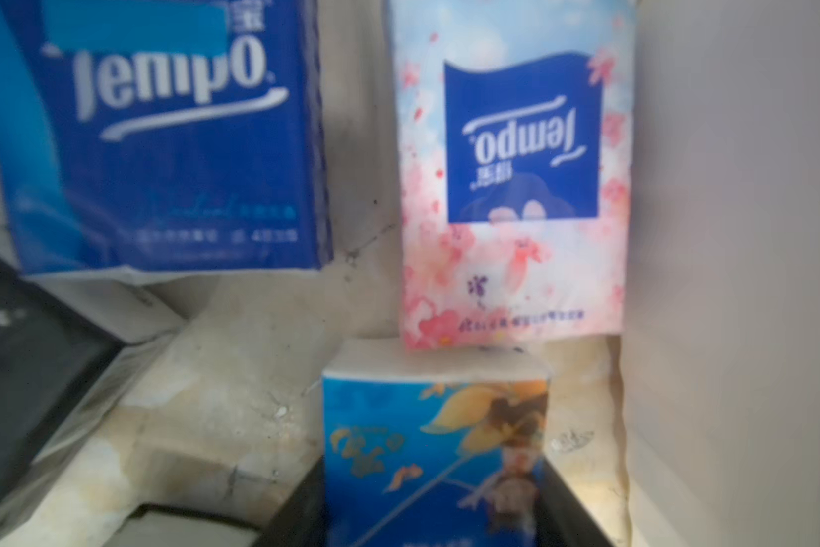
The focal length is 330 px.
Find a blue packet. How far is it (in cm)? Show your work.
Pixel: (434, 421)
Endpoints: (325, 456), (540, 456)
Apparent size = 540 − 325 = 215 px
Physical size ≈ 4.6 cm
Depth = focal length × physical size ÷ apparent size = 330 × 4.6 ÷ 215 = 7.1 cm
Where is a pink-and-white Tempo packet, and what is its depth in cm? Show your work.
Pixel: (513, 55)
Endpoints: (401, 163), (630, 163)
Apparent size = 630 − 401 = 229 px
Physical size ≈ 4.8 cm
Depth = focal length × physical size ÷ apparent size = 330 × 4.8 ÷ 229 = 6.9 cm
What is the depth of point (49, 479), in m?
0.08
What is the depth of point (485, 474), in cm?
7.1
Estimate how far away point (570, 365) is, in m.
0.11
